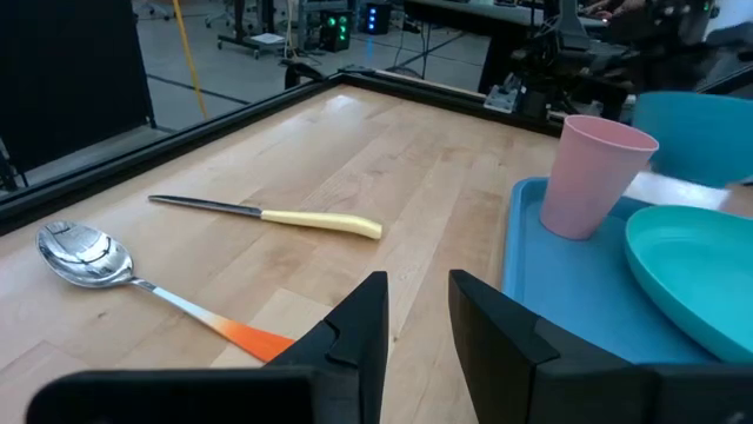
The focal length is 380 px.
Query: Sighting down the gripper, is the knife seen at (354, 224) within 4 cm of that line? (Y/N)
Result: N
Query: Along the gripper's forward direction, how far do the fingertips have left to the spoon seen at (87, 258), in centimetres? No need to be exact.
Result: 13 cm
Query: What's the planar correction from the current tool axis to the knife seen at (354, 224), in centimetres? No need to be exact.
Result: 3 cm left / 7 cm down
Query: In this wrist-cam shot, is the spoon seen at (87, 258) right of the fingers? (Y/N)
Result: N
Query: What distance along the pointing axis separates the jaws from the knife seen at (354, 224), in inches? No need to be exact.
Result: 9 in
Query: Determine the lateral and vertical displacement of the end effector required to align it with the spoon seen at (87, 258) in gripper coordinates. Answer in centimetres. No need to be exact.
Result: 21 cm left / 6 cm down
